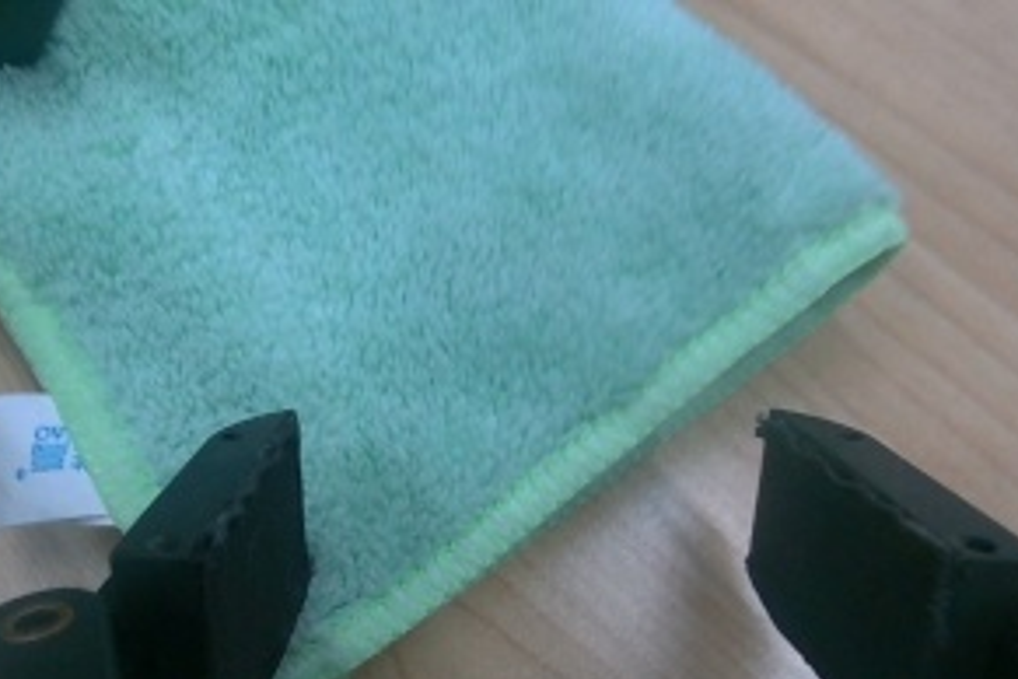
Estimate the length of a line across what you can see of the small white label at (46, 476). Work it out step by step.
Physical size: about 1.7 cm
Edges: (39, 395), (50, 521)
Apparent size = sqrt((50 - 39)^2 + (521 - 395)^2) = 126 px
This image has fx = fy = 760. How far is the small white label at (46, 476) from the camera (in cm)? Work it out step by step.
Depth = focal length * physical size / apparent size = 760 * 1.7 / 126 = 10.3 cm
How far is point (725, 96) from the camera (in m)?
0.125
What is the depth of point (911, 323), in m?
0.132
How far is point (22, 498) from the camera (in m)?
0.099
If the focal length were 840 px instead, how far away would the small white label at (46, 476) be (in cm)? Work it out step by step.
Depth = focal length * physical size / apparent size = 840 * 1.7 / 126 = 11.3 cm
